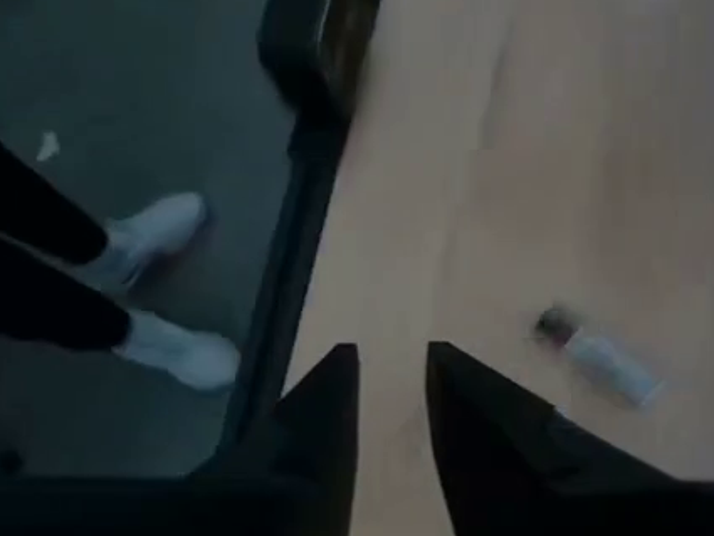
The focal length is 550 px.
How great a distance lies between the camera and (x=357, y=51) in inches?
8.89

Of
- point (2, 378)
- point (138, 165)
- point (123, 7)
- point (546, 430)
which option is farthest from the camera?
point (123, 7)

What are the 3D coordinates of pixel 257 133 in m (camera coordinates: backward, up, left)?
(-1.245, 0.308, 0.228)

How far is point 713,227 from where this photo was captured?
0.650 ft

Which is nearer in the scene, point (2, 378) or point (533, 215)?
point (533, 215)

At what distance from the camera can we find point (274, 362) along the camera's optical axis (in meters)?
0.217

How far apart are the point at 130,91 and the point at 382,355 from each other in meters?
1.373

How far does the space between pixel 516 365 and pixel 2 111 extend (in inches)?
66.07

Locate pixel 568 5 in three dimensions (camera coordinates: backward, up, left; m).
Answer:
(-0.233, 0.110, -0.089)

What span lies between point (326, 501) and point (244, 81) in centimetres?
134.4

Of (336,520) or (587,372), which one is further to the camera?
(587,372)

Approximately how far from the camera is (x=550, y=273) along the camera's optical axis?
0.205 meters

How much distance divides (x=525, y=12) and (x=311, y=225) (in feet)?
0.425

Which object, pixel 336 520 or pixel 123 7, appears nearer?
pixel 336 520

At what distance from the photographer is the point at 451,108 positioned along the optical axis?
9.09 inches

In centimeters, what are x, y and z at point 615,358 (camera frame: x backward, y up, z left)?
(-19.3, -3.2, -9.0)

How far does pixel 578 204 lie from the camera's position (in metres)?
0.210

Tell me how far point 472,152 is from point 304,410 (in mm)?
172

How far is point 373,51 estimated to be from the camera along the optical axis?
0.808ft

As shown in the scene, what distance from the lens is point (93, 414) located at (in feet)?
3.557

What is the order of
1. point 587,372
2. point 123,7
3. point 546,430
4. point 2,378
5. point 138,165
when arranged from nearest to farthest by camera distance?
point 546,430 < point 587,372 < point 2,378 < point 138,165 < point 123,7

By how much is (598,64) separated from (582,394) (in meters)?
0.131

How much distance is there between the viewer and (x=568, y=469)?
0.060 m
